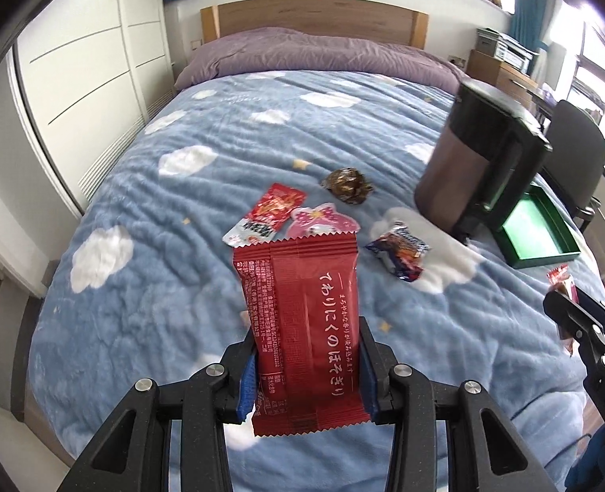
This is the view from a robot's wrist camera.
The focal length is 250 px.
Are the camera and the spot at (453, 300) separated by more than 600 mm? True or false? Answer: False.
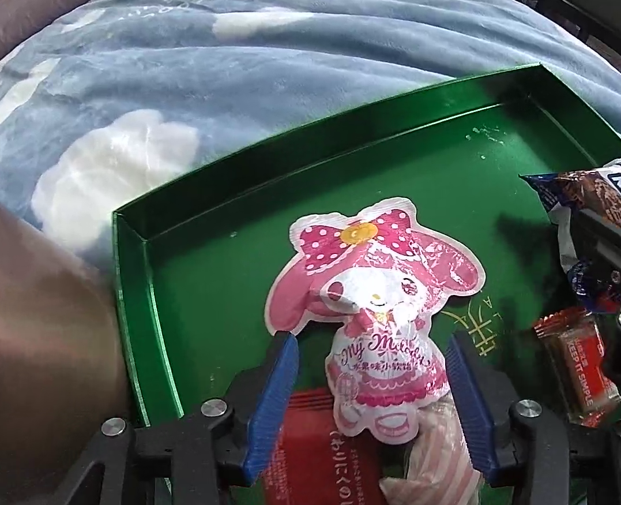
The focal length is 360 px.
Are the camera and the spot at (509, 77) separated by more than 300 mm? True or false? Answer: False.
